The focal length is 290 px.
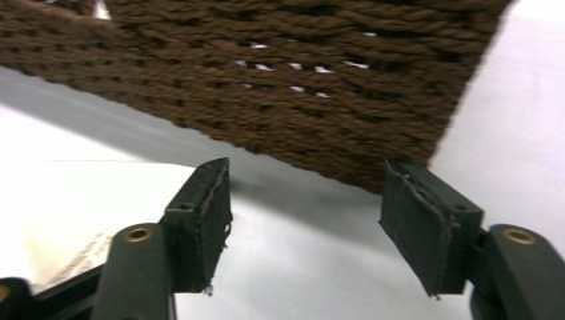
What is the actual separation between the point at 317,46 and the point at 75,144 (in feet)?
0.52

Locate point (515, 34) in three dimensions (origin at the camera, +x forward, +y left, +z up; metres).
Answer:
(0.238, -0.193, 0.104)

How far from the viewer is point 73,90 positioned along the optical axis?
8.30 inches

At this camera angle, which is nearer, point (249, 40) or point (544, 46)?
point (249, 40)

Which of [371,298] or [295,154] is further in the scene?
[295,154]

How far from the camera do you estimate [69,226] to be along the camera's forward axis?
4.76 inches

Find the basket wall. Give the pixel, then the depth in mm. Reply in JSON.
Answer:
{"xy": [287, 68], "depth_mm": 113}

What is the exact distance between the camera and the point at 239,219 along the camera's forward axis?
137mm

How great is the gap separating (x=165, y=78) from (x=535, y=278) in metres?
0.17

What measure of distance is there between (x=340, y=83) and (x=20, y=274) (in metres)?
0.15

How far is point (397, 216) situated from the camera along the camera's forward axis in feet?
0.29

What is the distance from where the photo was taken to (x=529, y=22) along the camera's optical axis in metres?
0.25

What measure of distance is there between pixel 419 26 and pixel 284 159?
0.09 metres

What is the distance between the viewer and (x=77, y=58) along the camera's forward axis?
18.1cm

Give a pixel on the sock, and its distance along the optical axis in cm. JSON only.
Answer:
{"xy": [59, 215], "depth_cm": 12.5}

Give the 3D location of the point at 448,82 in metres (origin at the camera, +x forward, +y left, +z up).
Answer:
(0.088, -0.051, 0.024)

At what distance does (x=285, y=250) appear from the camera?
12.7 cm

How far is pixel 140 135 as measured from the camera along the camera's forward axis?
17.8 centimetres

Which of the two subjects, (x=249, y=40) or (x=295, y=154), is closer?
(x=249, y=40)
